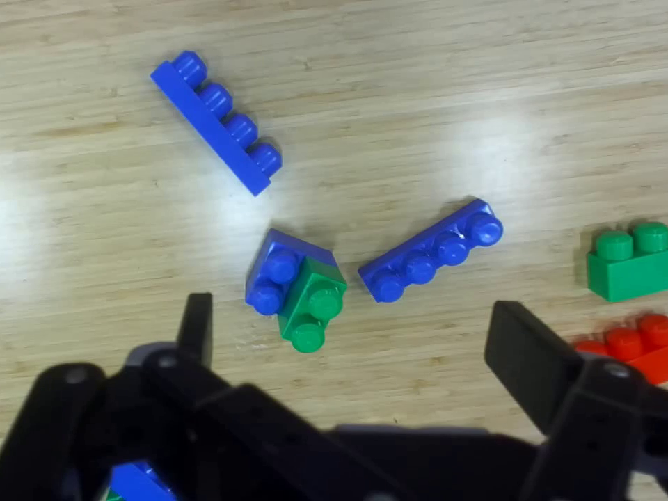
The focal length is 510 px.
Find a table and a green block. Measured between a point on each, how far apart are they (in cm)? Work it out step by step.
Table: pixel (4, 216), depth ≈ 46.5 cm
Green block: pixel (635, 275), depth ≈ 46.5 cm
Difference in the image plane ≈ 57.7 cm
Depth difference = 46.5 − 46.5 = 0.0 cm
Total distance = √(difference in the image plane² + depth difference²) = √(57.7² + 0.0²) = 57.7 cm
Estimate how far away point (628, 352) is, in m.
0.500
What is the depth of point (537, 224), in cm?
48.2
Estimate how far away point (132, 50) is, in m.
0.419
